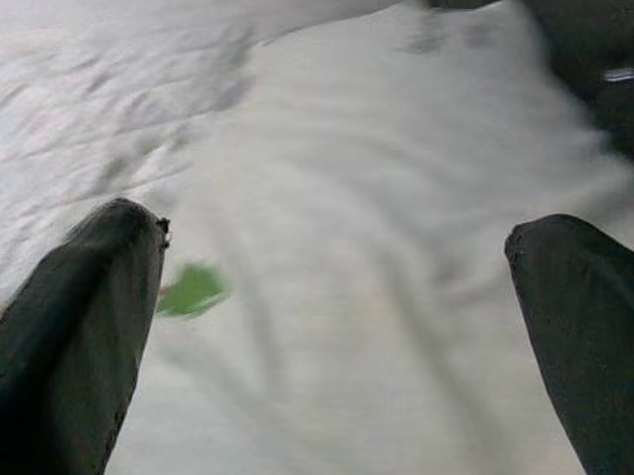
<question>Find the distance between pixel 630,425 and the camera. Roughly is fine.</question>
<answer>7 cm</answer>
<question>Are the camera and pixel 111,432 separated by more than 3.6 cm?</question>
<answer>Yes</answer>
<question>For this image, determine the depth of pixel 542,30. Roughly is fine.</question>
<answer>51 cm</answer>
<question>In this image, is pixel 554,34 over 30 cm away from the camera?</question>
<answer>Yes</answer>
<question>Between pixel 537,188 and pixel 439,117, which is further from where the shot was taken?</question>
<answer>Pixel 439,117</answer>
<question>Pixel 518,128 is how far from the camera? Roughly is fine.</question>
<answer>31 cm</answer>
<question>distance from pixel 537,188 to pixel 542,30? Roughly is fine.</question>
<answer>33 cm</answer>
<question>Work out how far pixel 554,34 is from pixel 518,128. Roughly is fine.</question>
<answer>24 cm</answer>
